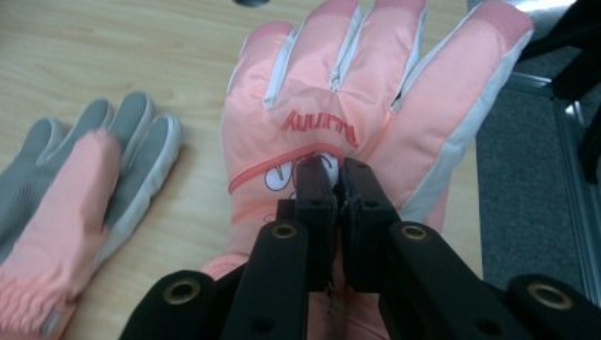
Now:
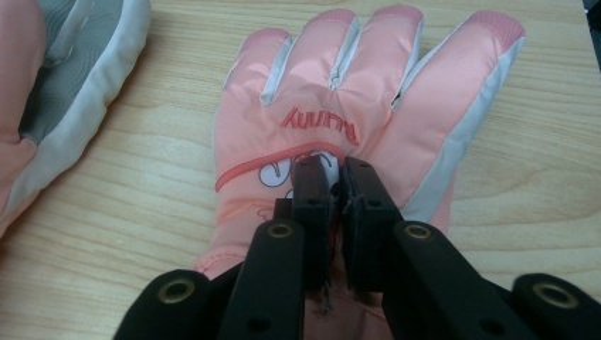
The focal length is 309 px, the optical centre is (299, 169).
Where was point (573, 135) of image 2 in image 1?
[456, 232]
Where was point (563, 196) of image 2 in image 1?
hidden
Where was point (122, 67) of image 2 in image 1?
[162, 174]
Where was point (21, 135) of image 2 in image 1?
[103, 227]
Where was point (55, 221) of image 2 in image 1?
[113, 278]
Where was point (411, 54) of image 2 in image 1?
moved
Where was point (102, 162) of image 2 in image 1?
[144, 237]
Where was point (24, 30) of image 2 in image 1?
[112, 163]
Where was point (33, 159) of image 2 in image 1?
[107, 240]
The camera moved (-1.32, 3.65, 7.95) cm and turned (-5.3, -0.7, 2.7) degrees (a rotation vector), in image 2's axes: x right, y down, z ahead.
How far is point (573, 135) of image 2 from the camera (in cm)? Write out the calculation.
In image 1: (456, 232)
Lens distortion: small
Corrected for the turn = (456, 232) rotated by (5.3, 0.7, -2.7) degrees = (461, 196)
Parallax in x = 461 - 573 = -112 px
Pixels from centre = 461 - 299 = 162 px
Depth = (focal length * move right - pixels from centre * move ahead) / parallax = (309 * (-1.32) - 162 * 7.95) / (-112) = (-407.88 - 1287.9) / (-112) = -1695.78 / (-112) = 15.1 cm
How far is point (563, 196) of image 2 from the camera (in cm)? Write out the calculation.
In image 1: hidden, so can't triangulate
Estimated depth ≈ 13.7 cm
